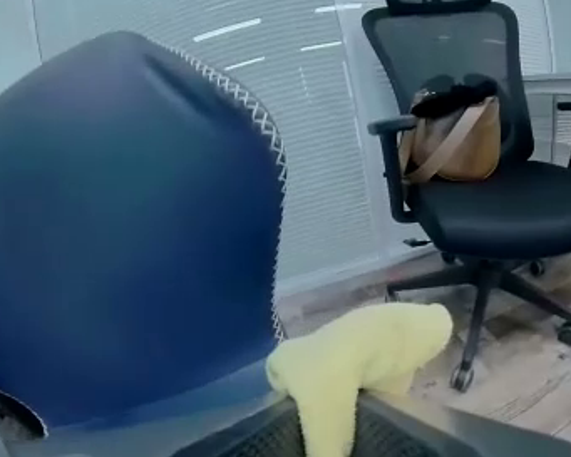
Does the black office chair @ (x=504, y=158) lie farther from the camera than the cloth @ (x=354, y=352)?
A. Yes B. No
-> A
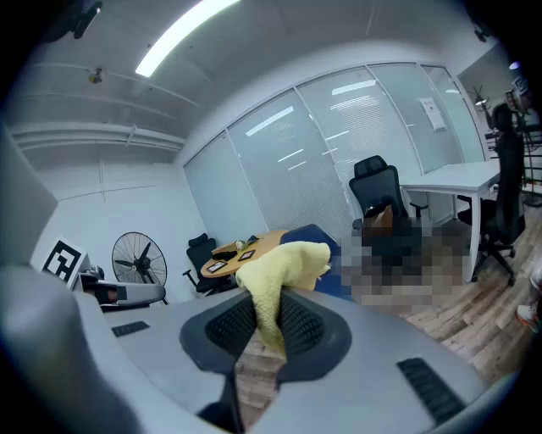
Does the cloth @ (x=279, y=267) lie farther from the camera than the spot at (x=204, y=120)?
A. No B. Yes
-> A
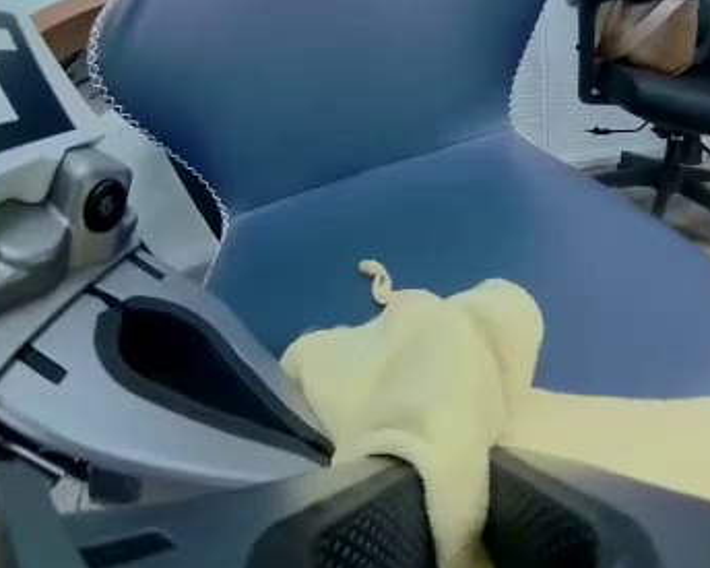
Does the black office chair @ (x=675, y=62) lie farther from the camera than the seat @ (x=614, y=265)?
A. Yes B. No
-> A
